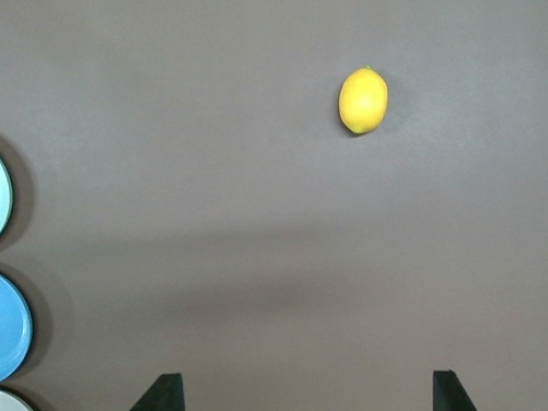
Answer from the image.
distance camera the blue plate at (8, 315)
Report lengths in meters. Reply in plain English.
I'd say 0.635 m.
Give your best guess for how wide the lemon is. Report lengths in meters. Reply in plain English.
I'd say 0.061 m.
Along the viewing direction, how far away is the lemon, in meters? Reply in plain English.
It's about 0.538 m away.
